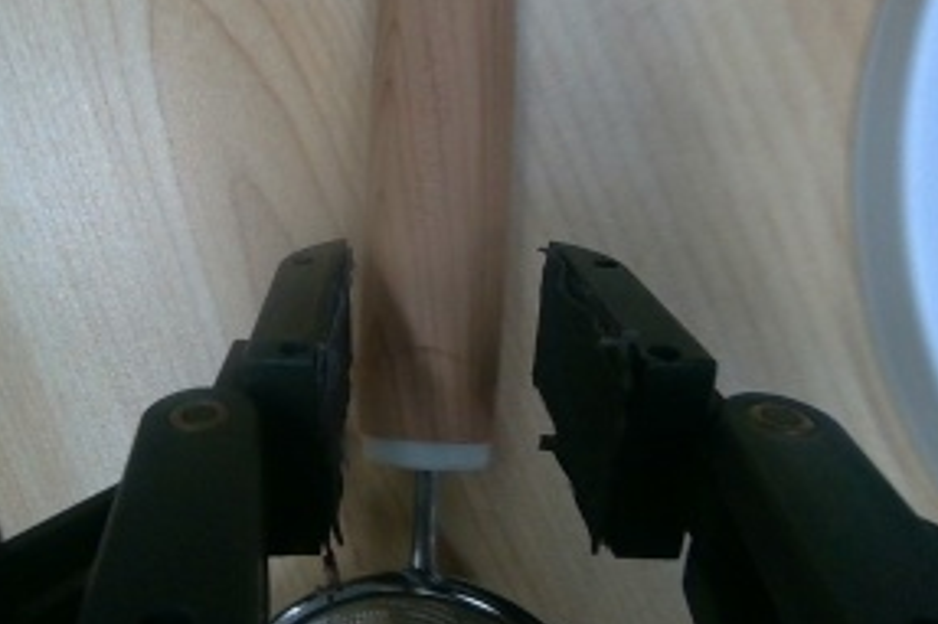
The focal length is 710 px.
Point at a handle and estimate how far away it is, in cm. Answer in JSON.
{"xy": [446, 44], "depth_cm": 11.1}
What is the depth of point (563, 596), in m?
0.131
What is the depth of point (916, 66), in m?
0.124
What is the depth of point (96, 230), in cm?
12.7
